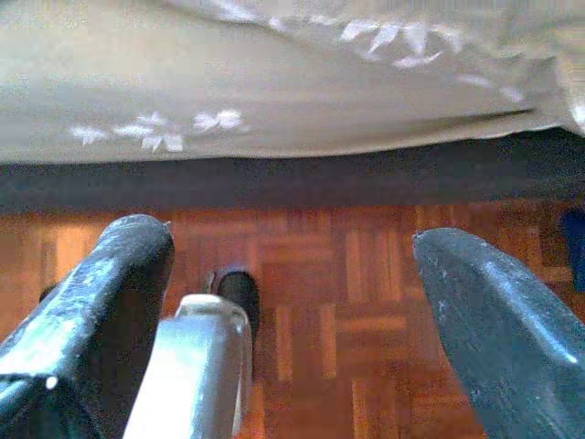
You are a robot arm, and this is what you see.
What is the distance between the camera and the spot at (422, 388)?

I'd say 66.9 centimeters.

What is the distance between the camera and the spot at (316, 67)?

I'd say 24.2 centimeters.

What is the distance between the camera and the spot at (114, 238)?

I'd say 7.8 centimeters.

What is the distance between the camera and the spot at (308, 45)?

I'd say 22.0 centimeters.

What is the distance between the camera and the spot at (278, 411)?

I'd say 66.1 centimeters.

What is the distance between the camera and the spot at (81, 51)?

I'd say 23.5 centimeters.

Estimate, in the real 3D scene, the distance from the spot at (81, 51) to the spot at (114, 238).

Roughly 21.5 centimeters.

